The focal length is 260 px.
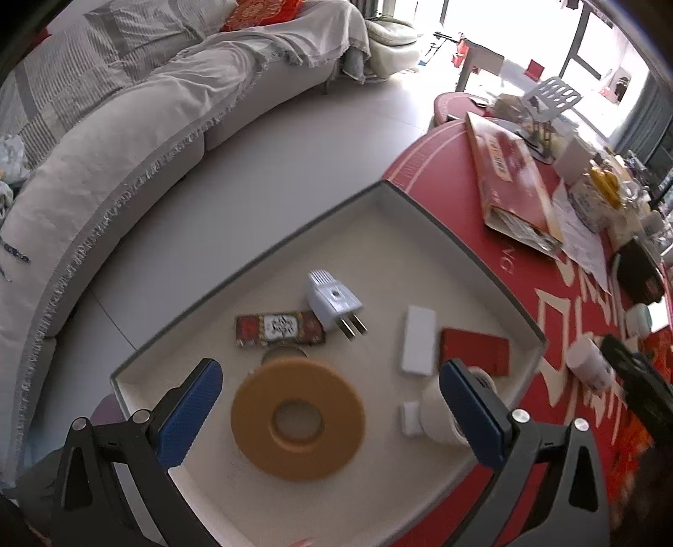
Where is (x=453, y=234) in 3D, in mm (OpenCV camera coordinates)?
(101, -44, 193)

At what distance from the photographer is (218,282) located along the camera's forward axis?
2.236 ft

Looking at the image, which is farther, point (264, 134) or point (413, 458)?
point (264, 134)

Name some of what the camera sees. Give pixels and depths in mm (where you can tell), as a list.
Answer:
- patterned red bar [280,330]: 177 mm
- long red box [510,180]: 258 mm
- white plug adapter [331,301]: 171 mm
- white flat box [417,346]: 176 mm
- grey-walled tray [455,243]: 195 mm
- brown tape ring [297,424]

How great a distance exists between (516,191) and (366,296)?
9.82 inches

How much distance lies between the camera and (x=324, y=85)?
1.148 m

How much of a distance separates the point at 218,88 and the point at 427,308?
773 mm

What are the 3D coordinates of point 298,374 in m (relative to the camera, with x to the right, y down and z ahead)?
(-0.019, 0.051, 0.146)

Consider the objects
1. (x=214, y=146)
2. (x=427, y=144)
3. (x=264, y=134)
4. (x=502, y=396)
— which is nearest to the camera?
(x=502, y=396)

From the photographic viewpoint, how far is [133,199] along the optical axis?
1.657 feet

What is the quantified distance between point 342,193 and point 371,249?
0.706 m

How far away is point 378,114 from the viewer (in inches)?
44.78

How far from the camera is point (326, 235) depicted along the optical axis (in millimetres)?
215

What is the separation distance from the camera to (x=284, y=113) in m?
1.075

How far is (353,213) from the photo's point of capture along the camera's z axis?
0.718 feet

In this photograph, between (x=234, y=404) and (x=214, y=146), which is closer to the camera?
(x=234, y=404)

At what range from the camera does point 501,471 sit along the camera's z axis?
4.2cm

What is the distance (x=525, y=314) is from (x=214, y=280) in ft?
2.341
